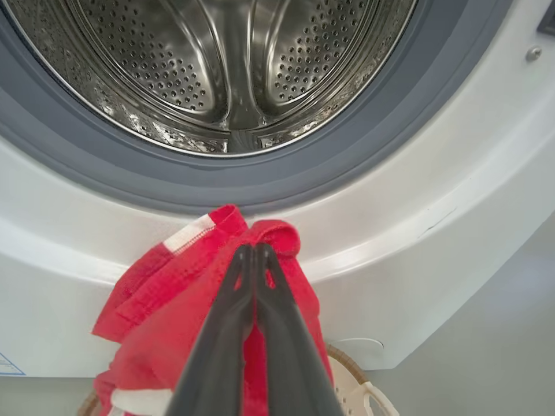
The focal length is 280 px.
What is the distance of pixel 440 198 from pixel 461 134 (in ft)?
0.164

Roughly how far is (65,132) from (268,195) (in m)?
0.131

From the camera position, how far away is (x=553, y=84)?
176 mm

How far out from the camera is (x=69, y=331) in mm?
246

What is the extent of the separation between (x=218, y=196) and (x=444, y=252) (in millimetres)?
205

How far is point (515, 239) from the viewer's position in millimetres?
263

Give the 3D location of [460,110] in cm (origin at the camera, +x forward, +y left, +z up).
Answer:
(18.4, -11.9, 6.4)

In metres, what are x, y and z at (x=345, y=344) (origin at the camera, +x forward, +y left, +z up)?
(0.361, -0.085, -0.171)

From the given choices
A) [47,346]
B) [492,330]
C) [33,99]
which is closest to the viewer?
[33,99]

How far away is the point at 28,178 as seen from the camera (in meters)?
0.164

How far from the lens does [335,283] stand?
263 millimetres

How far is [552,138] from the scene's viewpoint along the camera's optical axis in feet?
0.621

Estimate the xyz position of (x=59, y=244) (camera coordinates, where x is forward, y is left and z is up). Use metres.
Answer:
(0.195, 0.160, -0.027)

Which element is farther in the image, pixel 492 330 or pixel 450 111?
pixel 492 330

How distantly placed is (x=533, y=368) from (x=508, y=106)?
52.5 centimetres

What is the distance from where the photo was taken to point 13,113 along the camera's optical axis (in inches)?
5.43

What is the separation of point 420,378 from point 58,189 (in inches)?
20.14

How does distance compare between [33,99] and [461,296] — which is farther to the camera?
[461,296]

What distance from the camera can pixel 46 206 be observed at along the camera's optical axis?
0.582 feet

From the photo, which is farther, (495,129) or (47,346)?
(47,346)

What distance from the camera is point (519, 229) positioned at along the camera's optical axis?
0.253m

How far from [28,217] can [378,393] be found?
33.2cm

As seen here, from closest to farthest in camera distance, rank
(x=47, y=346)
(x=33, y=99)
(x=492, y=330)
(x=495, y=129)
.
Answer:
(x=33, y=99), (x=495, y=129), (x=47, y=346), (x=492, y=330)
